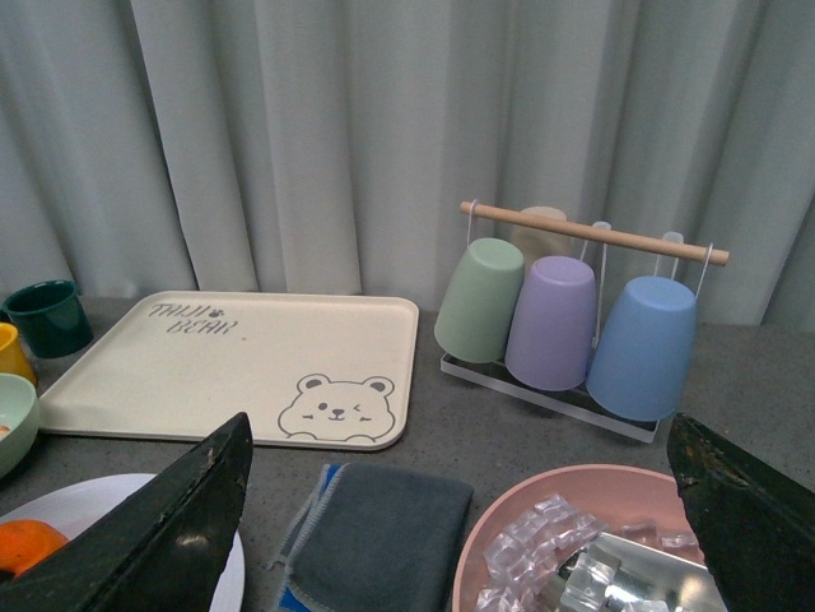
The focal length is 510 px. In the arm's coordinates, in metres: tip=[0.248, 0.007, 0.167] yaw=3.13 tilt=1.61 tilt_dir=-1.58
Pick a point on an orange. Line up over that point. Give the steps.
Orange: at (27, 546)
Spot straight below the gripper: below the picture
Offset right in the picture ≈ -0.271 m
Offset up in the picture ≈ 0.146 m
Picture right, in the arm's axes = (cos(yaw), sin(yaw)) = (cos(3.13), sin(3.13)) = (-1.000, 0.012)
Picture up, in the arm's axes = (-sin(yaw), cos(yaw)) = (-0.012, -1.000)
Move = offset right × picture right + offset up × picture up = -0.271 × (-1.000, 0.012) + 0.146 × (-0.012, -1.000) = (0.269, -0.149) m
Target = tip + move = (0.248, 0.007) + (0.269, -0.149) = (0.517, -0.142) m
Length of the move = √(0.269² + (-0.149)²) = 0.308 m
Already lined up (within 0.02 m)? 0.308 ≥ 0.02, so no
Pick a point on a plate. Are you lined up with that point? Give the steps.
Plate: at (63, 499)
Spot straight below the gripper: below the picture
Offset right in the picture ≈ -0.299 m
Offset up in the picture ≈ 0.214 m
Picture right, in the arm's axes = (cos(yaw), sin(yaw)) = (cos(3.13), sin(3.13)) = (-1.000, 0.012)
Picture up, in the arm's axes = (-sin(yaw), cos(yaw)) = (-0.012, -1.000)
Move = offset right × picture right + offset up × picture up = -0.299 × (-1.000, 0.012) + 0.214 × (-0.012, -1.000) = (0.296, -0.218) m
Target = tip + move = (0.248, 0.007) + (0.296, -0.218) = (0.544, -0.211) m
Length of the move = √(0.296² + (-0.218)²) = 0.368 m
Lined up (within 0.02 m)? 0.368 ≥ 0.02, so no
